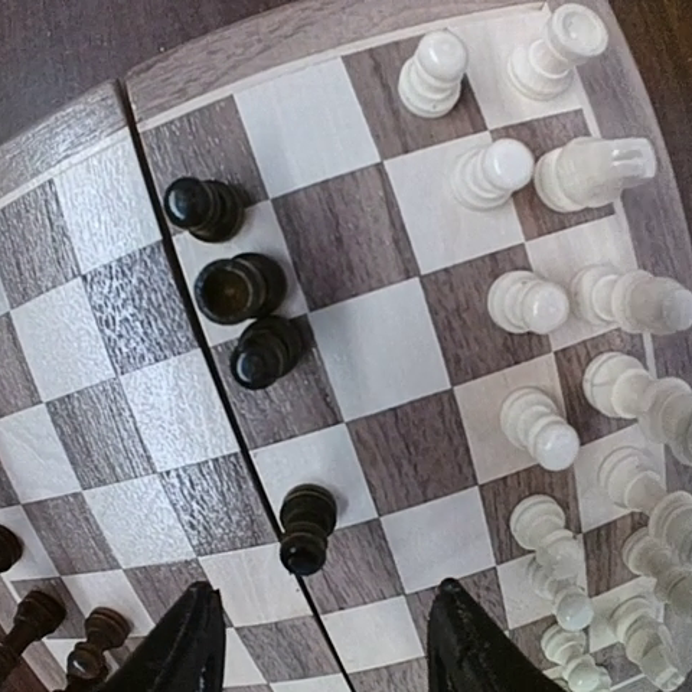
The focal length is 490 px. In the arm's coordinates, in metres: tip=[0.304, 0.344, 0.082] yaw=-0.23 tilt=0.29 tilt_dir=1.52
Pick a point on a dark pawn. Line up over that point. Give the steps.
Dark pawn: at (310, 508)
Going straight down, the gripper lands at: (327, 563)
Error right in the image ≈ -0.004 m
Error up in the image ≈ 0.008 m
Image right, in the arm's axes = (cos(yaw), sin(yaw)) = (cos(-0.23), sin(-0.23)) = (0.974, -0.228)
Image up, in the arm's axes = (-sin(yaw), cos(yaw)) = (0.228, 0.974)
Move = error right × image right + error up × image up = -0.004 × (0.974, -0.228) + 0.008 × (0.228, 0.974) = (-0.002, 0.009) m
Goal = tip + move = (0.304, 0.344) + (-0.002, 0.009) = (0.302, 0.353) m
Length of the move = √((-0.002)² + 0.009²) = 0.009 m
Lined up before moving (within 0.02 m)? 0.009 < 0.02, so yes
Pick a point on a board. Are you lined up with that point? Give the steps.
Board: at (140, 467)
Going straight down, the gripper lands at: (327, 563)
Error right in the image ≈ -0.055 m
Error up in the image ≈ 0.013 m
Image right, in the arm's axes = (cos(yaw), sin(yaw)) = (cos(-0.23), sin(-0.23)) = (0.974, -0.228)
Image up, in the arm's axes = (-sin(yaw), cos(yaw)) = (0.228, 0.974)
Move = error right × image right + error up × image up = -0.055 × (0.974, -0.228) + 0.013 × (0.228, 0.974) = (-0.051, 0.025) m
Goal = tip + move = (0.304, 0.344) + (-0.051, 0.025) = (0.253, 0.369) m
Length of the move = √((-0.051)² + 0.025²) = 0.057 m
Lined up (within 0.02 m)? 0.057 ≥ 0.02, so no
